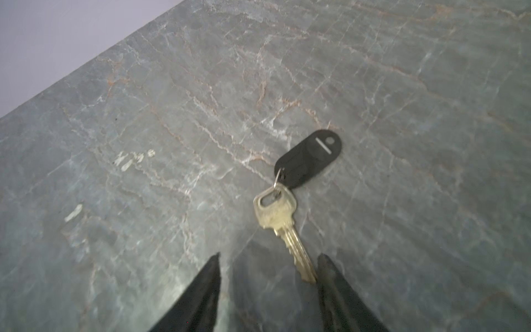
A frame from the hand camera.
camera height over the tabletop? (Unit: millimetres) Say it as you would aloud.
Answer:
One hundred fifteen millimetres.
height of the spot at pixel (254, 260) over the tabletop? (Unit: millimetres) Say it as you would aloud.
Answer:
Zero millimetres.
